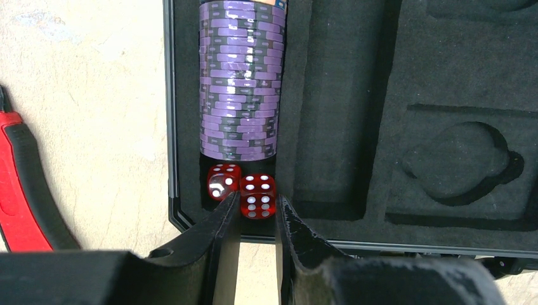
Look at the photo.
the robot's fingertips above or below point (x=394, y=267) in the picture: above
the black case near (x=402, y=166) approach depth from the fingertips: 2.2 centimetres
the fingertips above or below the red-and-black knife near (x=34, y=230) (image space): above
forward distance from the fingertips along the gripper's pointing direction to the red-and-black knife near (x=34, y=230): 0.8 centimetres
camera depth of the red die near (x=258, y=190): 14.1 centimetres
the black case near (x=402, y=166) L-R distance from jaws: 8.5 centimetres to the right
